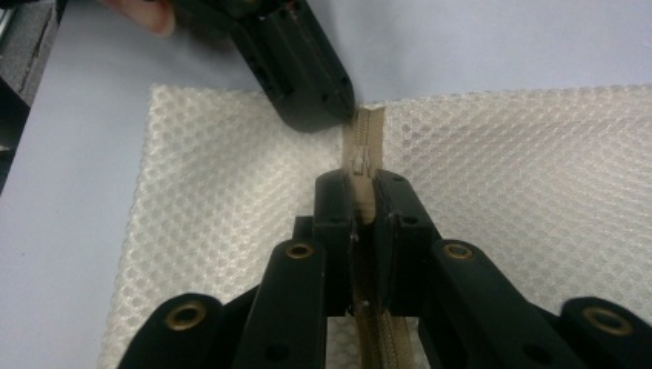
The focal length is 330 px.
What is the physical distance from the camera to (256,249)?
9.7 centimetres

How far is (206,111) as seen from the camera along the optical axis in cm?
12.3

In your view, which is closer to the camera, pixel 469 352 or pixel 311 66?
pixel 469 352

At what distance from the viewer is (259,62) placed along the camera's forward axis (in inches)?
4.03

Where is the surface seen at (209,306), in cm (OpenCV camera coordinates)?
(-2.0, 2.1, 5.8)

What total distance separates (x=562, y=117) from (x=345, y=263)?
0.340 ft

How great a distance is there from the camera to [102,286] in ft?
0.35

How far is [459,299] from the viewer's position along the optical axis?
0.182 feet

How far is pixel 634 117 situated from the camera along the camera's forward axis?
0.380 feet

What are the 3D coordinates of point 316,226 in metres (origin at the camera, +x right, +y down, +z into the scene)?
(-0.002, 0.009, 0.071)

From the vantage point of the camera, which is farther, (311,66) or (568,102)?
(568,102)

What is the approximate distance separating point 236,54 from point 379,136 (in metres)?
0.08

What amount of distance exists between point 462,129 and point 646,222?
0.06 m

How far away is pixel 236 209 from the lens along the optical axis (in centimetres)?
10.3

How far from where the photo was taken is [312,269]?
6.2 centimetres

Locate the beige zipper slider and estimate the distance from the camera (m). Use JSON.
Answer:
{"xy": [363, 165], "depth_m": 0.102}

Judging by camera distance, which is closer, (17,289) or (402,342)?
(402,342)

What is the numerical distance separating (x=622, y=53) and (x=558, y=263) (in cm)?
10.1
